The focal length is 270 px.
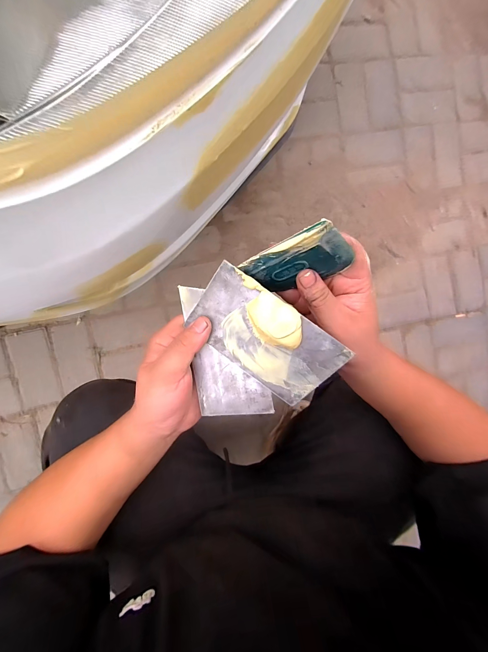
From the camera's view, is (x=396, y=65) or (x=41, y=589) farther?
(x=396, y=65)

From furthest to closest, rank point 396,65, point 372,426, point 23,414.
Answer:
1. point 396,65
2. point 23,414
3. point 372,426

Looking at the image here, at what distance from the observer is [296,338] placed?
232 mm

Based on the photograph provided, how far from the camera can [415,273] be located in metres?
0.858

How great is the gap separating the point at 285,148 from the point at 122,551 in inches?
37.57

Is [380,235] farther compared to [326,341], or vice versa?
[380,235]

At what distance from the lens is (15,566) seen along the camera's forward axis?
241 mm

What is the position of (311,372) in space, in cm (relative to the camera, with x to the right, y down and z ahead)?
(6.1, 4.2, 24.2)

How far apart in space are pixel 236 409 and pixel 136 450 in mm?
106

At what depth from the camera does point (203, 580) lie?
237 millimetres

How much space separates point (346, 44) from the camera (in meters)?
0.762

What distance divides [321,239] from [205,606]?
305 mm

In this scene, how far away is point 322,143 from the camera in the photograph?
0.790 meters

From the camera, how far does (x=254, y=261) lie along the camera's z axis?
0.759 feet

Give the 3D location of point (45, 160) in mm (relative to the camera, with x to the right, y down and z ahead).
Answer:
(-98, -81, 132)

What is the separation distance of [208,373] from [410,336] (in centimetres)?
82.4

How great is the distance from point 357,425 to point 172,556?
299 millimetres

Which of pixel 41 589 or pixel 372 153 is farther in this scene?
pixel 372 153

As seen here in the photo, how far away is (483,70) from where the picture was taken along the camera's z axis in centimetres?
86.4

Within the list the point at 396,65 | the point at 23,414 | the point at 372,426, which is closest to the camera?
the point at 372,426

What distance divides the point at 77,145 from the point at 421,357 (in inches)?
39.02

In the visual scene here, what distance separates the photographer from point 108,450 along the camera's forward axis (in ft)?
0.877

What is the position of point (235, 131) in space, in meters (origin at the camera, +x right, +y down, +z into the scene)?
(-0.007, -0.164, 0.226)
